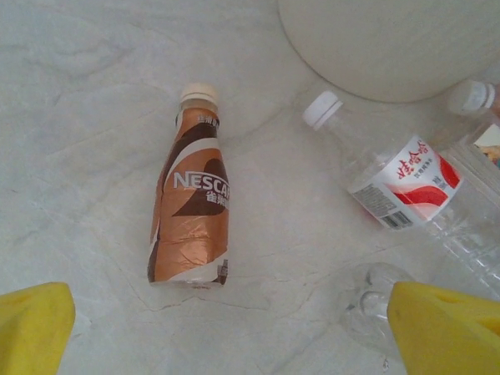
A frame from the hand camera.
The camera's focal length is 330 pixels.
Cropping away the half of the image without the part of the round cream-white bin located at column 391, row 37, which half would be kept, left or right? right
If the round cream-white bin located at column 391, row 37 were slid sideways to the nearer side edge of the photo, which edge would it reach, right or left? right
